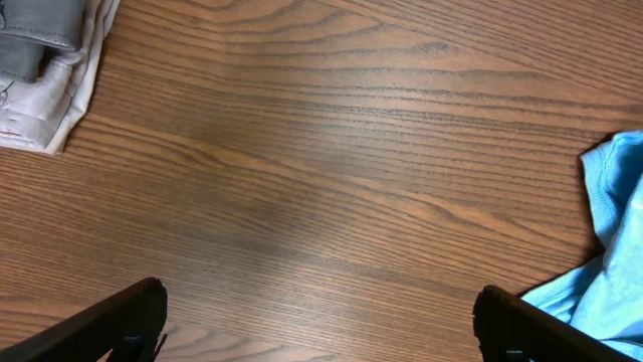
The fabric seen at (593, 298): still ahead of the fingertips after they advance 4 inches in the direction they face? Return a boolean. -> True
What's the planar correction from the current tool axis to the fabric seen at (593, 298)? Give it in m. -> Right by 0.241 meters; down by 0.147 meters.
